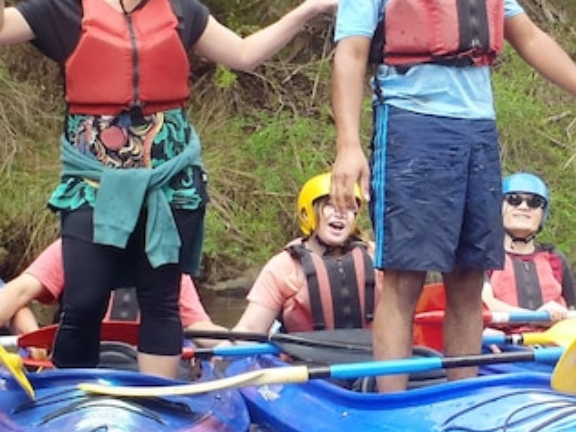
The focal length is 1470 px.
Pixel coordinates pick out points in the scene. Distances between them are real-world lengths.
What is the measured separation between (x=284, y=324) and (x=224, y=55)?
5.40ft

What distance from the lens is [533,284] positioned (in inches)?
268

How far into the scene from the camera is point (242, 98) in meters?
13.3

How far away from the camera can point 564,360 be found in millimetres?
3975

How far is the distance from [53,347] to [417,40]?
152 cm

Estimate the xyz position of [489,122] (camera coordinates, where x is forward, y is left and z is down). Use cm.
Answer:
(445, -61, -28)

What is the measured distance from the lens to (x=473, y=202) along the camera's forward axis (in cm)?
437

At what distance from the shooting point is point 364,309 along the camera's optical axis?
19.5ft

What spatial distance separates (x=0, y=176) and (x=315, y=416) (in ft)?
22.2

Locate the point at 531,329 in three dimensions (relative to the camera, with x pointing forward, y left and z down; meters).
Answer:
(6.39, -1.06, 0.50)

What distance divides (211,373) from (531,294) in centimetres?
177

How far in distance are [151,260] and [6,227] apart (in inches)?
283

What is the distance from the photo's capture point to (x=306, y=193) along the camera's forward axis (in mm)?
6147

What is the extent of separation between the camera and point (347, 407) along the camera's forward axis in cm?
488

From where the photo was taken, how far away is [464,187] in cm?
433

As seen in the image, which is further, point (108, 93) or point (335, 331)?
point (335, 331)

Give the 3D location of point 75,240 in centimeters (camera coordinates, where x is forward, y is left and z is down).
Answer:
(434, 60, 7)

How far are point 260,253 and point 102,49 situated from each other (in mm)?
7446

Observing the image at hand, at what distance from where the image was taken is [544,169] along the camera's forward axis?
12.0 m
